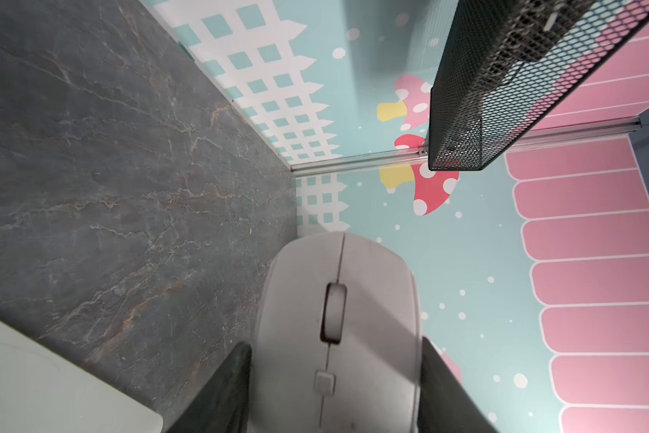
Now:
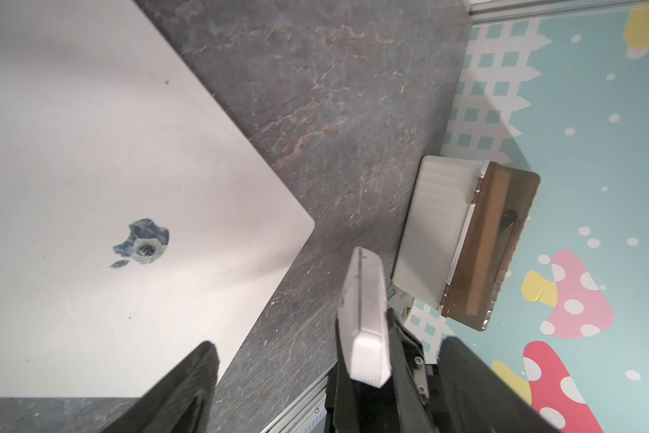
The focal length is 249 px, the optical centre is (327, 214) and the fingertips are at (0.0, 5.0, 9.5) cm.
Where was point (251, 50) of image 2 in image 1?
[51, 226]
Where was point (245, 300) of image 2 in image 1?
out of view
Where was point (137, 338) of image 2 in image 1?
out of view
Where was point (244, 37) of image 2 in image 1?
[41, 214]
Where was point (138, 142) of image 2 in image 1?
out of view
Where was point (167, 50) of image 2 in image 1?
out of view
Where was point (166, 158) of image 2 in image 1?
out of view
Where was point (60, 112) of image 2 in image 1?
out of view
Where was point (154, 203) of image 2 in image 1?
out of view
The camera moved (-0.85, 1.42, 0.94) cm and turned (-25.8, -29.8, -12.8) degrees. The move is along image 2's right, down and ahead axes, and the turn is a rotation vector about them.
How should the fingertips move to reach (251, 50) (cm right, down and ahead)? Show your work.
Match in image 1: (51, 226)
Lens distortion: small, but non-square pixels can throw off triangulation
Depth ≈ 21.4 cm
Right of the camera ≈ -6.6 cm
Down from the camera ≈ -13.2 cm
From the fingertips = (right, down, depth) - fingertips = (-6.6, -13.2, 21.4) - (0.0, 5.0, 9.5) = (-6.6, -18.2, 11.9) cm
Is that point where the fingertips would close? no
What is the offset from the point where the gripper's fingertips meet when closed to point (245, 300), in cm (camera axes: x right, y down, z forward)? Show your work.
Match in image 1: out of view, so can't triangulate
Depth ≈ 27.3 cm
Right of the camera ≈ -9.1 cm
Down from the camera ≈ 8.8 cm
From the fingertips = (right, down, depth) - fingertips = (-9.1, 8.8, 27.3) - (0.0, 5.0, 9.5) = (-9.1, 3.8, 17.8) cm
Is that point where the fingertips would close? no
